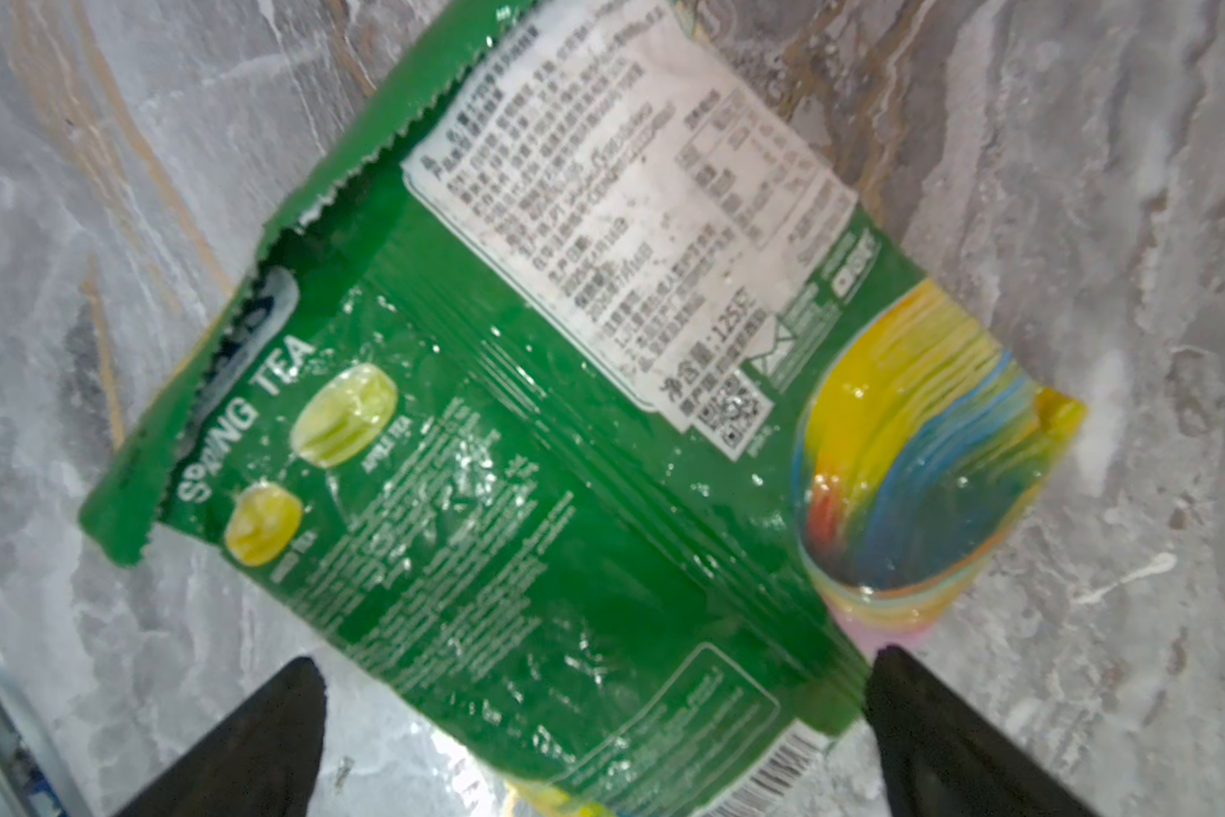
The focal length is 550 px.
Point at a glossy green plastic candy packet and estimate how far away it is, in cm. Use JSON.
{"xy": [548, 457], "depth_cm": 9.1}
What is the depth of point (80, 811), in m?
0.116
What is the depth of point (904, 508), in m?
0.103
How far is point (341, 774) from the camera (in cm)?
12.1
